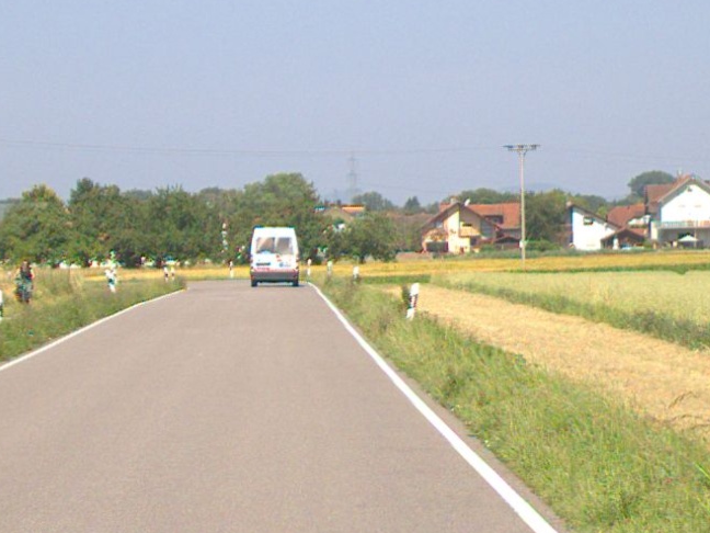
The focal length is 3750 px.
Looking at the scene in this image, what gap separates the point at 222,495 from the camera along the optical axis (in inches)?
935

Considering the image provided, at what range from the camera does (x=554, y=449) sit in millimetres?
27590

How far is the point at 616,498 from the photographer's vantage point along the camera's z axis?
2170 cm

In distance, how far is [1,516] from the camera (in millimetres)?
22287

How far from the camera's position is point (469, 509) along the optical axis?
2262 centimetres

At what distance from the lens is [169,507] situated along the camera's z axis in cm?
2273

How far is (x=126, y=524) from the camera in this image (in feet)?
68.8

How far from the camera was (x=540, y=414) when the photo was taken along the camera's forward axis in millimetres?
31920
